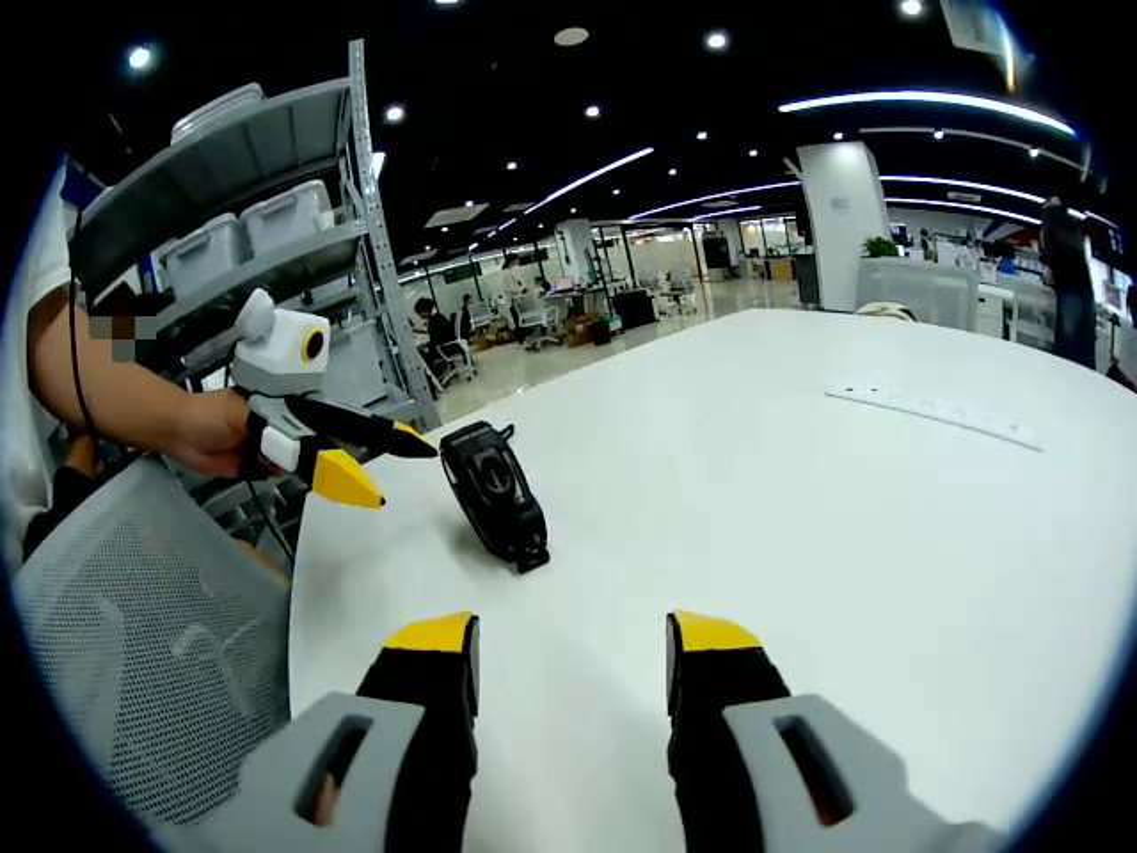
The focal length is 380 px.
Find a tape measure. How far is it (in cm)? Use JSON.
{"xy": [494, 493], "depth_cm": 23.4}
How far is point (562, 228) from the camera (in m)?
5.053
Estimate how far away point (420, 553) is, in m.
0.277
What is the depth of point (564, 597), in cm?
21.0
